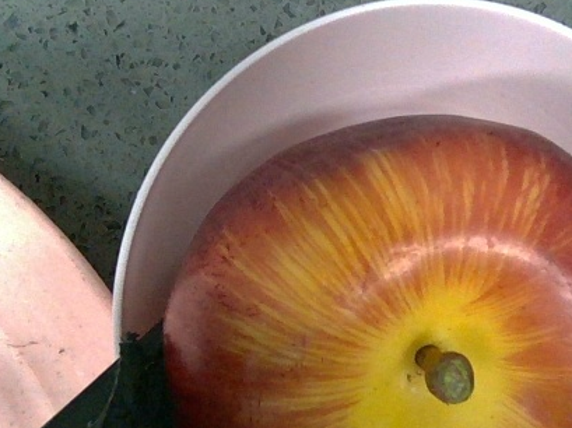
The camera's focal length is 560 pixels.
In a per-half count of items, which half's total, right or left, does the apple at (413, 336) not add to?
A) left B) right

A) left

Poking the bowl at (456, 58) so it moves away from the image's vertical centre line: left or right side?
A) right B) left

B) left

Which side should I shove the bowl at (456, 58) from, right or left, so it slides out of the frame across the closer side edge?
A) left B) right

A) left

